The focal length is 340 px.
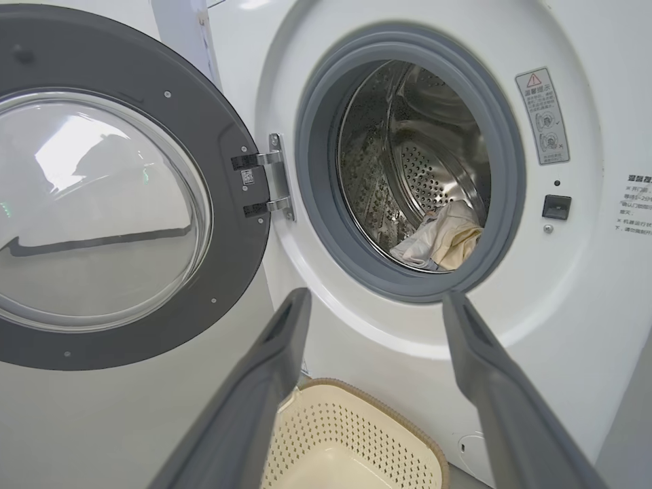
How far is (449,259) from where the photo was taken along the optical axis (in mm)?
495

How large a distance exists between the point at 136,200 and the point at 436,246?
0.41 m

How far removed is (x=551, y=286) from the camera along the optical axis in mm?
291

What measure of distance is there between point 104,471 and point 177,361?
255 mm

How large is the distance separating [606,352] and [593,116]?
20.4 centimetres

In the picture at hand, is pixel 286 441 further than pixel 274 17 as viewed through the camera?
Yes

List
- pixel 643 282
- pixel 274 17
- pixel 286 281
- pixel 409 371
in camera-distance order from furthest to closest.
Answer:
1. pixel 286 281
2. pixel 409 371
3. pixel 274 17
4. pixel 643 282

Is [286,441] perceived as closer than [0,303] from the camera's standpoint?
No

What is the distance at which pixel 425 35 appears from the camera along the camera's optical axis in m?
0.29

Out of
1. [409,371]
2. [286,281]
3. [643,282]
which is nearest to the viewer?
[643,282]

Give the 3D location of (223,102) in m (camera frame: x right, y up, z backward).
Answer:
(-0.127, 0.179, -0.432)

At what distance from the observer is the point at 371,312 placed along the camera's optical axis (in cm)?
49.5

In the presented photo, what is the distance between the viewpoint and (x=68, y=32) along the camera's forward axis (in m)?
0.35

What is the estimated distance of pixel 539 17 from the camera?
22.0 centimetres

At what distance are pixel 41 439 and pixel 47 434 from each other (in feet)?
0.04

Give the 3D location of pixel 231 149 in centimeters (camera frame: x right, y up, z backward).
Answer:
(-12.3, 12.5, -45.5)

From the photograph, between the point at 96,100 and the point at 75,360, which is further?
the point at 75,360

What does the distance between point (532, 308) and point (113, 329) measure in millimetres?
512

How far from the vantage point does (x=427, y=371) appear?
432 millimetres

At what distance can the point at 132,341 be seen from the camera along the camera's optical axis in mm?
485

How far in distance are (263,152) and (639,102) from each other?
0.43m

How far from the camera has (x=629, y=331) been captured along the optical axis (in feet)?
0.80

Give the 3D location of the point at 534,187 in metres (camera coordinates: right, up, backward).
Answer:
(0.184, 0.051, -0.274)
